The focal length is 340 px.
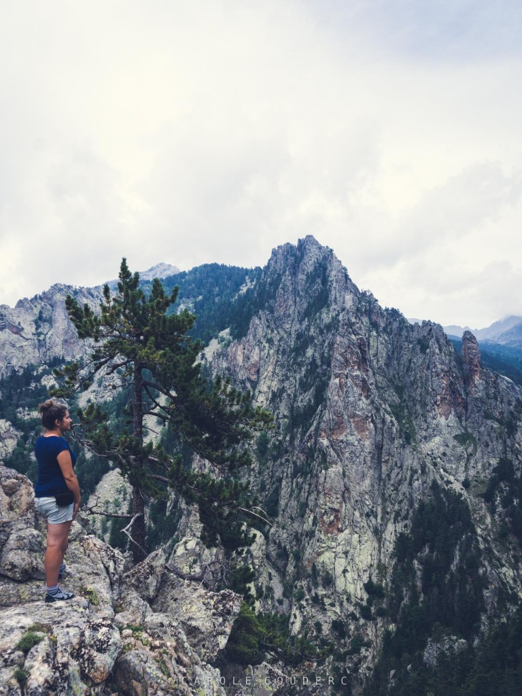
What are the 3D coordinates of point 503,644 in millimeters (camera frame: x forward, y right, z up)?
(69438, 49703, -60856)

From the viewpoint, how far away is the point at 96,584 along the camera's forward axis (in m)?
11.5

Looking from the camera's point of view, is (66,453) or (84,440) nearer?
(66,453)

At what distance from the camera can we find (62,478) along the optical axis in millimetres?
9297

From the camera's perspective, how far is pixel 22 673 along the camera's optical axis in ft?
21.3

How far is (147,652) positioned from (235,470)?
11182mm

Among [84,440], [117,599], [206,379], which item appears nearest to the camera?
[117,599]

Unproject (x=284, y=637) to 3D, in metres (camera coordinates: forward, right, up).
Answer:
(20.30, 1.41, -17.34)

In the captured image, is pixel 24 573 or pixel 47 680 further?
pixel 24 573

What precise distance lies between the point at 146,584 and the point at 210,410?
8489 millimetres

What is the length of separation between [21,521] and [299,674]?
20.2m

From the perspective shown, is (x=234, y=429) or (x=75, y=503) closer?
(x=75, y=503)

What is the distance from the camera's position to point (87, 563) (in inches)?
489

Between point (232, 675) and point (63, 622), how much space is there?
35.3ft

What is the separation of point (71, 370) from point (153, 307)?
536 centimetres

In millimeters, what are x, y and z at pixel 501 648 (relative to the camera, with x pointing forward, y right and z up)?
(68688, 48890, -60888)

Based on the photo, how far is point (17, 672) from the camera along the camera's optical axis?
647cm

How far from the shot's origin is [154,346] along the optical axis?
1902 centimetres

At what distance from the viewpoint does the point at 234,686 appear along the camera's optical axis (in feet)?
47.5

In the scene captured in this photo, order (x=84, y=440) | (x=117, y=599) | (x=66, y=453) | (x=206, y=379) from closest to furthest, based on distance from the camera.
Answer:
(x=66, y=453), (x=117, y=599), (x=84, y=440), (x=206, y=379)

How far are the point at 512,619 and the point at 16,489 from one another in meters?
110

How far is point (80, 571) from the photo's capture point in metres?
11.8

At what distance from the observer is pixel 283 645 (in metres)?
19.4
